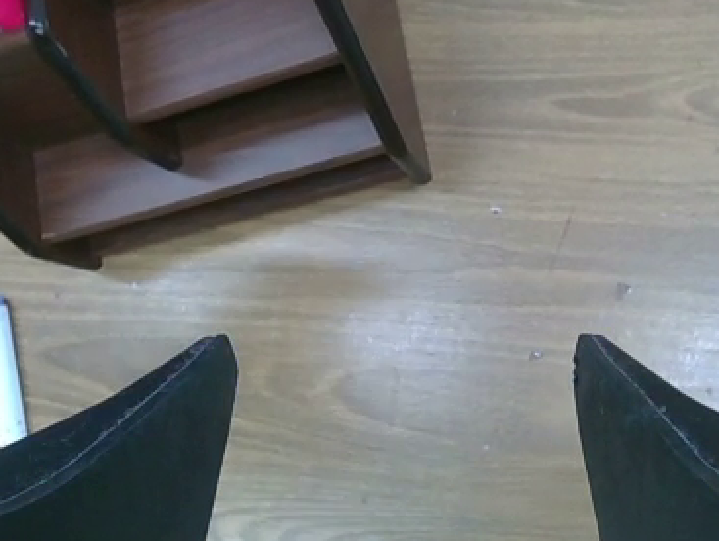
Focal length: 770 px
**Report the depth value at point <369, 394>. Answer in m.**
0.351

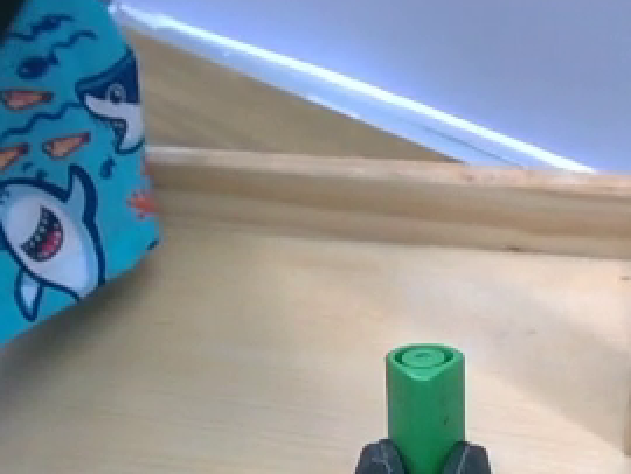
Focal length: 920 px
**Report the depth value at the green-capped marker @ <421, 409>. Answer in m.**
0.126

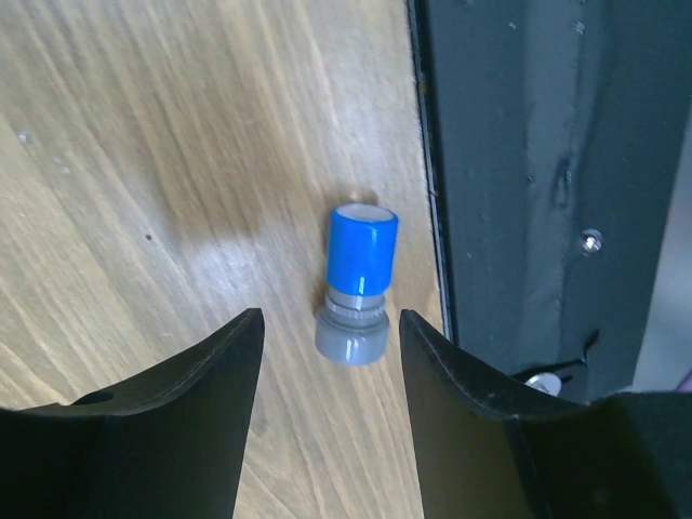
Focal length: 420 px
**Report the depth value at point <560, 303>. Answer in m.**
0.237

